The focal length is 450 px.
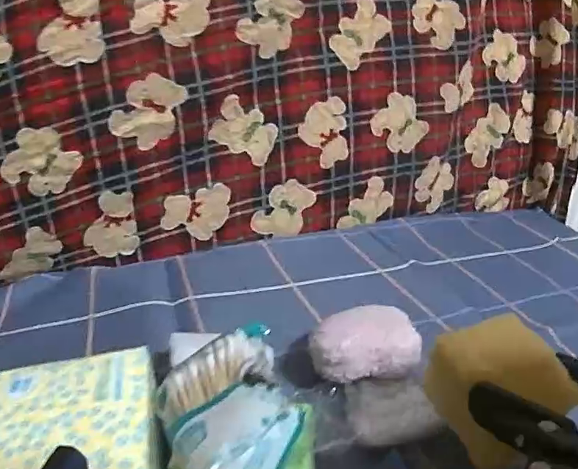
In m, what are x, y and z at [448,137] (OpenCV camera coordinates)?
(0.200, -0.128, 0.537)

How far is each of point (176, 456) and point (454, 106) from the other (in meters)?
0.50

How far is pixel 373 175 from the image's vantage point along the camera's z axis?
0.53 meters

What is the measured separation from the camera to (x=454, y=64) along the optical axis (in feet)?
1.62

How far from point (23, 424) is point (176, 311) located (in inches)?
7.78

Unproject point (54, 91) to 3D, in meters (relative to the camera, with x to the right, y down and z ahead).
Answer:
(-0.201, -0.138, 0.350)

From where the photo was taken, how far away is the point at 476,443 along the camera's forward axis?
0.17 m

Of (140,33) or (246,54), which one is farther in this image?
(246,54)

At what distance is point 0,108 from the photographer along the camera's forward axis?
13.07 inches

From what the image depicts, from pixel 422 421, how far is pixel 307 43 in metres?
0.37

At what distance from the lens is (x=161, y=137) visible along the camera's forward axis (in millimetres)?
413

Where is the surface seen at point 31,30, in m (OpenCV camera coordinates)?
(-0.210, -0.192, 0.318)

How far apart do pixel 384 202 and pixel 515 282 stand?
190 mm

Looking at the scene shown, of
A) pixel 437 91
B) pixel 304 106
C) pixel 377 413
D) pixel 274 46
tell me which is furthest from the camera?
pixel 437 91

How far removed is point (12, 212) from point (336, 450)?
35.8cm

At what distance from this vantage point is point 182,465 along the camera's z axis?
0.495 ft

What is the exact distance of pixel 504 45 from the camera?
1.711ft

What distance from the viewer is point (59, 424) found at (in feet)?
0.53

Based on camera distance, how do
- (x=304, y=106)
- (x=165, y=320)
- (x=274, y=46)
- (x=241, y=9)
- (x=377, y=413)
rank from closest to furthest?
(x=377, y=413)
(x=165, y=320)
(x=241, y=9)
(x=274, y=46)
(x=304, y=106)

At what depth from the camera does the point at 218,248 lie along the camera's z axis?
466 mm

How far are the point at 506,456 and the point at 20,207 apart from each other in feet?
1.41

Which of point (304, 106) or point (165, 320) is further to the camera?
point (304, 106)

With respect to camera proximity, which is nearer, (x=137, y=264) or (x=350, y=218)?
(x=137, y=264)
